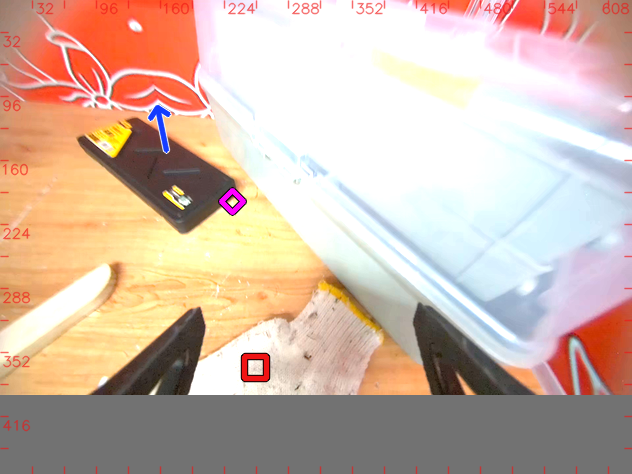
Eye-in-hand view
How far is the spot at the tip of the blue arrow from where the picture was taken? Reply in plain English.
Around 18.6in.
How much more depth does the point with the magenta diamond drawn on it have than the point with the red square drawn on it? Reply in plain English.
That's about 4.9in.
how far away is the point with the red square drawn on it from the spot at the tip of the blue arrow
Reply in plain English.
I get 19.8in.
